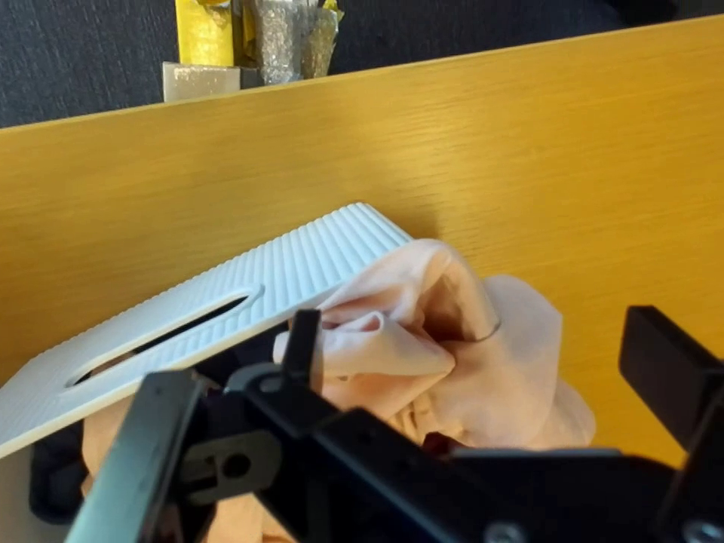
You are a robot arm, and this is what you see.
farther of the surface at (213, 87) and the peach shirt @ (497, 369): The surface at (213, 87).
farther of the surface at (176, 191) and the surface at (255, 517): The surface at (176, 191).
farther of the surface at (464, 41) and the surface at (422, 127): The surface at (464, 41).
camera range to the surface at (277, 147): 378 mm.
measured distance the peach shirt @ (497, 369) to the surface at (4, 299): 334 mm.
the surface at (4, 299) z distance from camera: 383 mm.
